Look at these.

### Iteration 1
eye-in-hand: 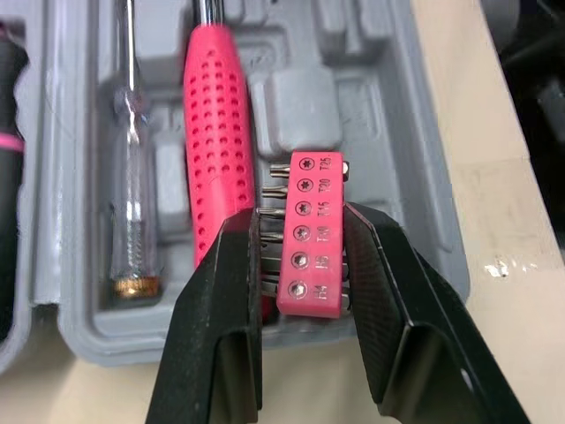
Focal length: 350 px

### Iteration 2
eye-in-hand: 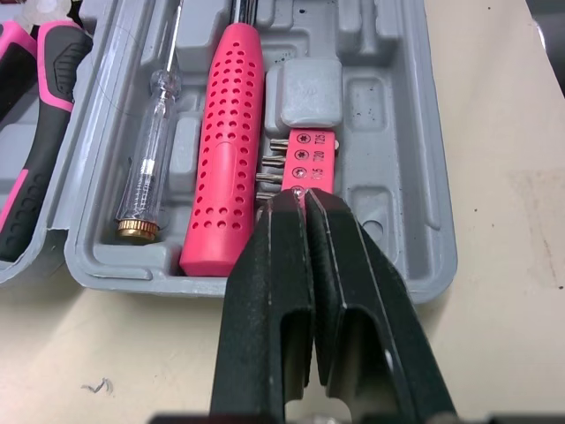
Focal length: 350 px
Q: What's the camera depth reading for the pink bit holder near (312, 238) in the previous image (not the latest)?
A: 9.2 cm
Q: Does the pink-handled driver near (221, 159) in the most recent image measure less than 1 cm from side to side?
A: nope
